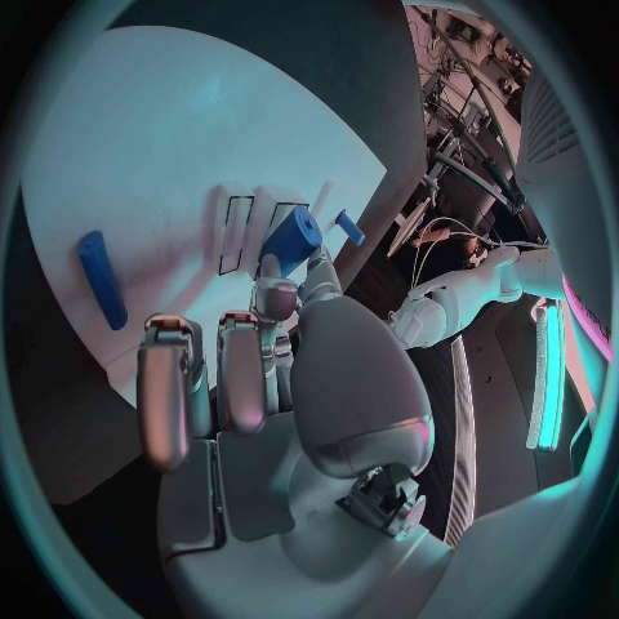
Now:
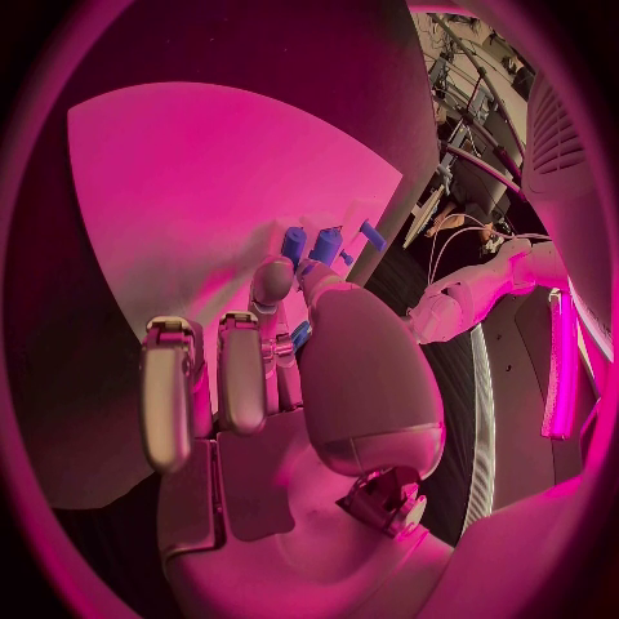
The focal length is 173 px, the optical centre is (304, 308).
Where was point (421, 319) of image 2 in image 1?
[403, 322]
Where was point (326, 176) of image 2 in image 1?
[293, 143]
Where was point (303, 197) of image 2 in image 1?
[263, 164]
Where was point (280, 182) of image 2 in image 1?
[232, 139]
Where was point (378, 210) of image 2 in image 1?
[358, 206]
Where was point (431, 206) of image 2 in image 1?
[416, 218]
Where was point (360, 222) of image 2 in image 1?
[336, 211]
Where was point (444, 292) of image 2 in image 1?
[428, 295]
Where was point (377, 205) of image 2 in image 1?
[357, 198]
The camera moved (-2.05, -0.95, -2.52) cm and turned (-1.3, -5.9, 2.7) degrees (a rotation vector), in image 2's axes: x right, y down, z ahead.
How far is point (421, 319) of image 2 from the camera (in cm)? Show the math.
Match in image 1: (403, 322)
Lens distortion: too large to triangulate
Depth by eye: about 32.2 cm
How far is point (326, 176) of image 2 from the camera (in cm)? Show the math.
Match in image 1: (293, 143)
Lens distortion: too large to triangulate
Depth by eye: about 12.8 cm
